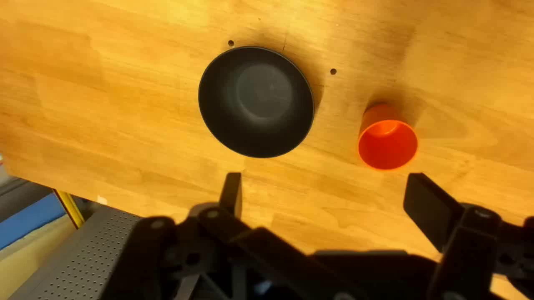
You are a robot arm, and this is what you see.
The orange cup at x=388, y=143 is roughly 89 millimeters across.
